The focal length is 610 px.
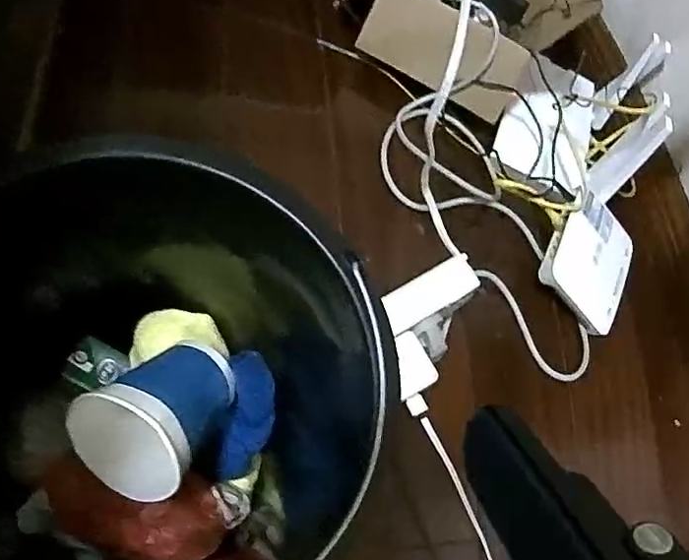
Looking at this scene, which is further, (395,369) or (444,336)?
(444,336)

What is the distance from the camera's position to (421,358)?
49.6 cm

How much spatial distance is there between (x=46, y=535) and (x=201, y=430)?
0.137 metres

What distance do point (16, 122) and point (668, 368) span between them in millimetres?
739

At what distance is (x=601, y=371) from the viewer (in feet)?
2.035

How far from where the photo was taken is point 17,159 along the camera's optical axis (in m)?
0.257

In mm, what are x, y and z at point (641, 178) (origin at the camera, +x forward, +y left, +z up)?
(750, -412, 126)

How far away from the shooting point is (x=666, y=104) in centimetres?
59.7

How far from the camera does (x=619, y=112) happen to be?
76.8cm

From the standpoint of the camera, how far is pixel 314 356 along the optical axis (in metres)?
0.337

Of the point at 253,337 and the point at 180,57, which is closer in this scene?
the point at 253,337

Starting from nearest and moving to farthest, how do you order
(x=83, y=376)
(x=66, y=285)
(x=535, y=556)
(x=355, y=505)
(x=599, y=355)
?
(x=535, y=556) → (x=355, y=505) → (x=66, y=285) → (x=83, y=376) → (x=599, y=355)

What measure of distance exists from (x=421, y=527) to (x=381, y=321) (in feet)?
0.971

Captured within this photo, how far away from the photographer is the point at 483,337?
0.590 metres

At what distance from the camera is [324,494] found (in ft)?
0.990

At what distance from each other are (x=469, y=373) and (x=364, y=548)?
19.1 centimetres

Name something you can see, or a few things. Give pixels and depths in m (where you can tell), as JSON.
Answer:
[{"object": "cardboard box", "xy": [412, 30], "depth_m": 0.655}, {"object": "charger", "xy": [415, 366]}, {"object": "blue paper cup", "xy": [154, 419], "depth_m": 0.285}, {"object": "blue cloth", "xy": [257, 409], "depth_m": 0.367}, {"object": "router", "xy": [592, 193], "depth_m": 0.655}, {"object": "black round trash bin", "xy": [365, 341], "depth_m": 0.277}]

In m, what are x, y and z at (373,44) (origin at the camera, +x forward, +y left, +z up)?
(0.682, -0.042, 0.275)
